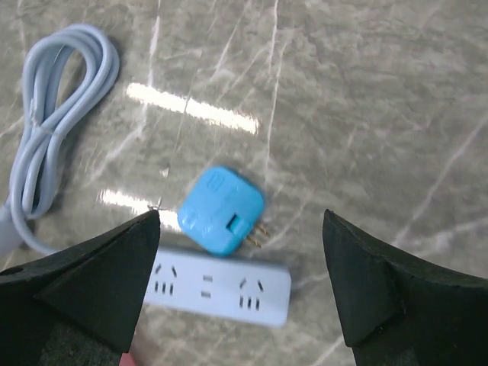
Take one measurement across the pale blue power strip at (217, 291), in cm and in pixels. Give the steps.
Real size ~ 4.6 cm
Edges: (214, 315), (223, 258)
Size in pixels = sqrt((223 - 214)**2 + (315 - 258)**2) = 58 px
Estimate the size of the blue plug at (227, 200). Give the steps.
Real size ~ 6.7 cm
Edges: (197, 243), (244, 178)
Size in pixels = sqrt((244 - 197)**2 + (243 - 178)**2) = 80 px
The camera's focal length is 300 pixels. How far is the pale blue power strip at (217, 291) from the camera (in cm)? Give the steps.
Distance from the camera = focal length * real size / size in pixels = 300 * 4.6 / 58 = 23.8 cm
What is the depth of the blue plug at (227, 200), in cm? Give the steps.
Distance from the camera = focal length * real size / size in pixels = 300 * 6.7 / 80 = 25.1 cm
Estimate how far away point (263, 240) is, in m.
0.256
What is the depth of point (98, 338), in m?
0.092
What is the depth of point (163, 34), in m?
0.247
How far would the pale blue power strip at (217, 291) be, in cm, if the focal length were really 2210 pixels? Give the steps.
Distance from the camera = focal length * real size / size in pixels = 2210 * 4.6 / 58 = 175.3 cm
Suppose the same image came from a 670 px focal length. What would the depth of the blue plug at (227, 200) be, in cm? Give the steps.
Distance from the camera = focal length * real size / size in pixels = 670 * 6.7 / 80 = 56.1 cm
